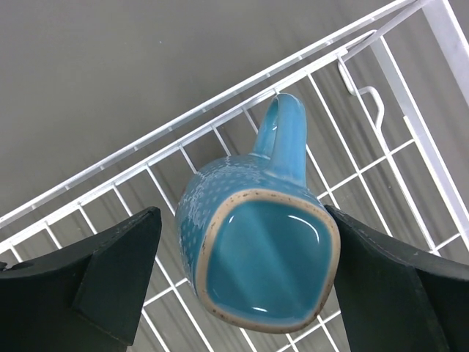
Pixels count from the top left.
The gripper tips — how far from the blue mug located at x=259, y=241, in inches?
2.0 in
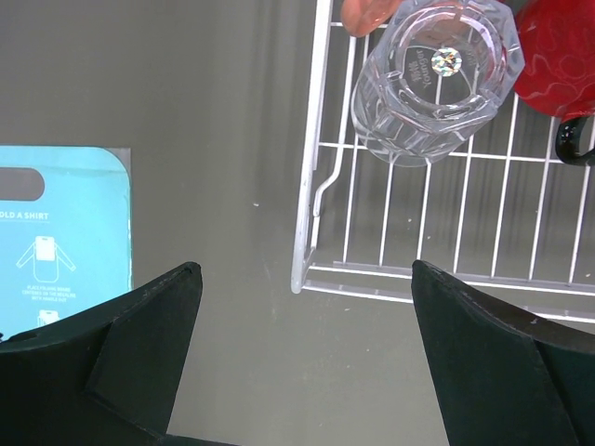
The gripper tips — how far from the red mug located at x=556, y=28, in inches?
7.2 in
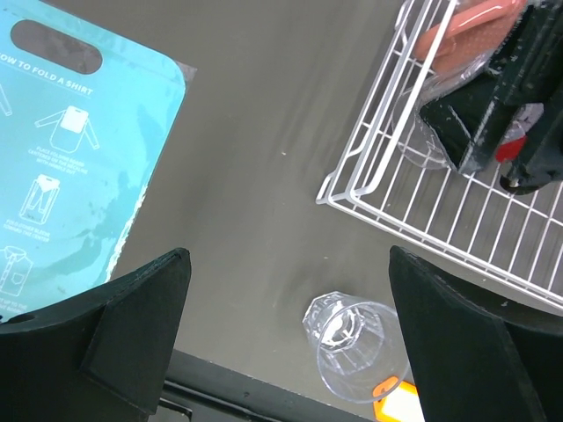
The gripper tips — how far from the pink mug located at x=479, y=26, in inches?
10.7 in
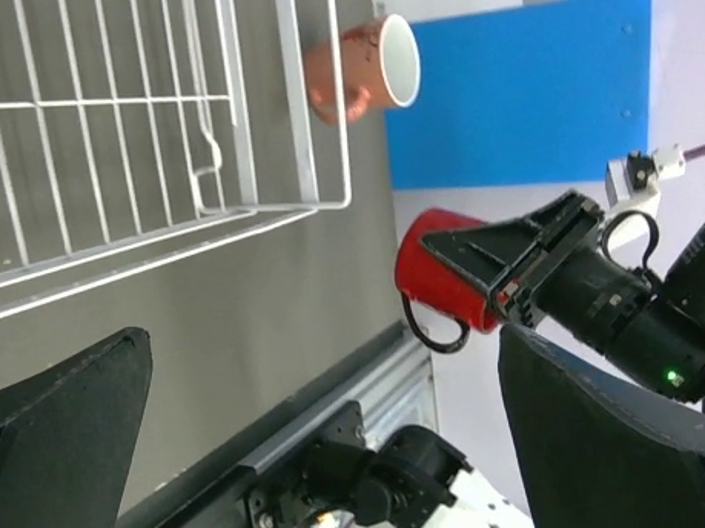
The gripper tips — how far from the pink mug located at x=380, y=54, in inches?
16.8 in
